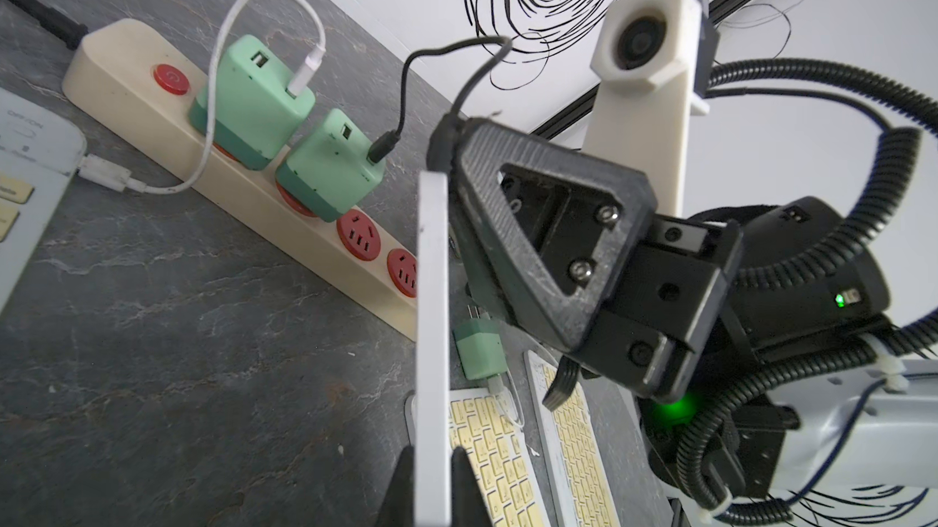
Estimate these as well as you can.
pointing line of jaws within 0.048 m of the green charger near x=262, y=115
no
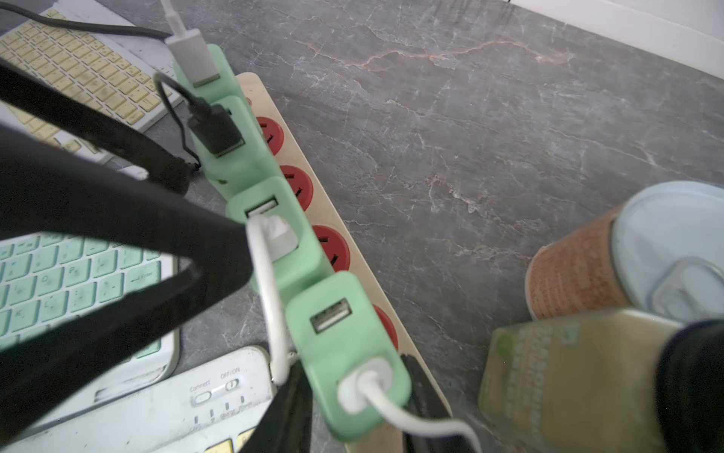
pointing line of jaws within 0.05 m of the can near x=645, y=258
no
